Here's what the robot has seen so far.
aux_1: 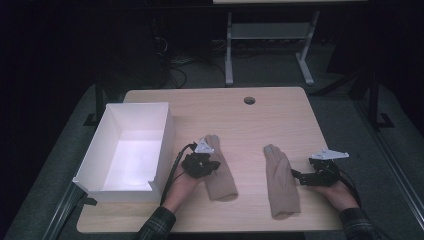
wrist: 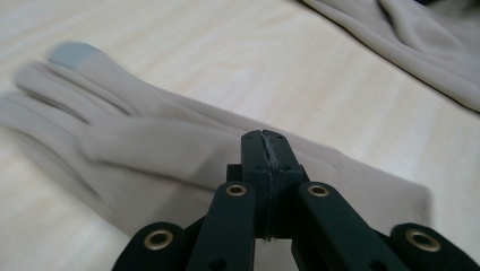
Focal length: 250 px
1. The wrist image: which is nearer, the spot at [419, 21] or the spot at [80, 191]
the spot at [80, 191]
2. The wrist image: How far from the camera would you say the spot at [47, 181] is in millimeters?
approx. 130 mm
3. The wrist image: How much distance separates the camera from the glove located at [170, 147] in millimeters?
approx. 132 mm
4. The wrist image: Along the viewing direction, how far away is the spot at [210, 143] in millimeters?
approx. 137 mm
